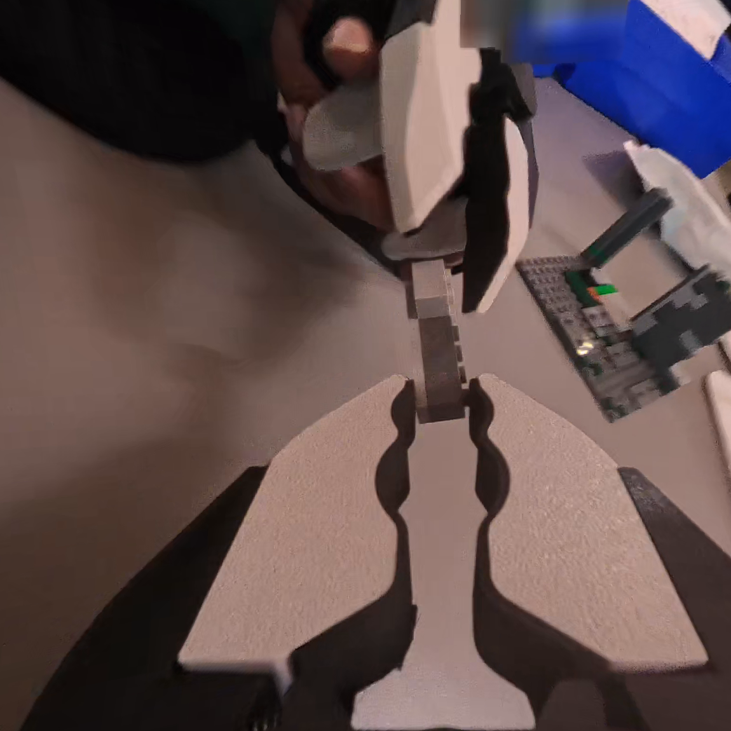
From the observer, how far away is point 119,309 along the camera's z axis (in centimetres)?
21.1

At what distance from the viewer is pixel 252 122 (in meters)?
0.288

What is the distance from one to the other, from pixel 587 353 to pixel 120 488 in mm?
276

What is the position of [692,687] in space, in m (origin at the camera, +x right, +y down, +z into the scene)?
(0.039, 0.038, 0.052)

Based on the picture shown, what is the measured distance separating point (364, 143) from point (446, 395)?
80 mm

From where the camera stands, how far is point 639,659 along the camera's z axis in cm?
5.6

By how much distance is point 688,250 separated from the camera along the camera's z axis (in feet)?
1.562

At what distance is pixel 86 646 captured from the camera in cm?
6.8

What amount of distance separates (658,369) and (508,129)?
9.68 inches

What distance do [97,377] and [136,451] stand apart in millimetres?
30

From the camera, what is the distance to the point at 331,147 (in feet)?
0.553

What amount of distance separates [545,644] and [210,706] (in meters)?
0.041

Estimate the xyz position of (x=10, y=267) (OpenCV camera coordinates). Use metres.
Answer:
(-0.119, -0.032, 0.203)

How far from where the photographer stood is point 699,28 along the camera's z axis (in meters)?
0.674

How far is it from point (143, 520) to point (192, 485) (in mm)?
18

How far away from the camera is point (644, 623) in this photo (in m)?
0.060

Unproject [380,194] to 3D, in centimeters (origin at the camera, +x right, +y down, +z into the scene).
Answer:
(0.9, -6.7, 21.4)

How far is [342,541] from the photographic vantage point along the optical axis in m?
0.079
